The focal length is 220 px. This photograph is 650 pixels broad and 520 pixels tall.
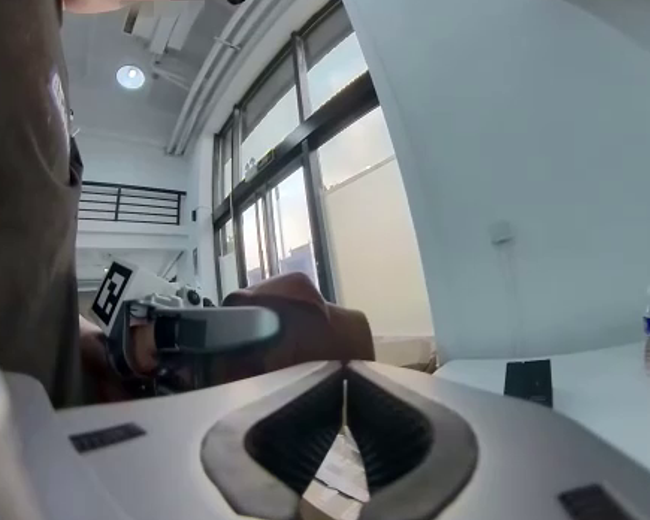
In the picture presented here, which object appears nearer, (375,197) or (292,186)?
(375,197)

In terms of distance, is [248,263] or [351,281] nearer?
[351,281]

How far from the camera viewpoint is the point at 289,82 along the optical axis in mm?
2419

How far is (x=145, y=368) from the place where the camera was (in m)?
0.14

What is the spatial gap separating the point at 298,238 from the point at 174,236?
337.7 centimetres

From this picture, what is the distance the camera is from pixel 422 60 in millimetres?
927

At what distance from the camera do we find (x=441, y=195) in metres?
0.94

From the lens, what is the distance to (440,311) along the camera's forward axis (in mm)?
943

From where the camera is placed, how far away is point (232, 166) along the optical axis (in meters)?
3.14

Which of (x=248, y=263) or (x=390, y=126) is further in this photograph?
(x=248, y=263)

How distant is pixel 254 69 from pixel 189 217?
2.93 metres

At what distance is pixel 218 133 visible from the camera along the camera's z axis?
388.8cm

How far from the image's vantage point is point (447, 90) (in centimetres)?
85.9

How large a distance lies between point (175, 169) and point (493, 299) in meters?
5.66

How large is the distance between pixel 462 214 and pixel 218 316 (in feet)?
3.34

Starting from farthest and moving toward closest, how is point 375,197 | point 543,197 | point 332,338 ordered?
point 375,197, point 543,197, point 332,338

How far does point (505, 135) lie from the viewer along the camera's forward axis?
2.333 ft

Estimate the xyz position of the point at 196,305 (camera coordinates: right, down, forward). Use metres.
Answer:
(-0.131, 0.047, 0.213)

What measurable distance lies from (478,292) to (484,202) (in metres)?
0.39

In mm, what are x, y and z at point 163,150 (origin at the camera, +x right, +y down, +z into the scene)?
(-3592, -2371, 4107)

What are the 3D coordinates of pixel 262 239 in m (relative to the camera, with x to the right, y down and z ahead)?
(-0.707, -0.224, 2.492)

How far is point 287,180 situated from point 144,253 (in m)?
3.69

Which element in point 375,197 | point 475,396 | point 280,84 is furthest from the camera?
point 280,84
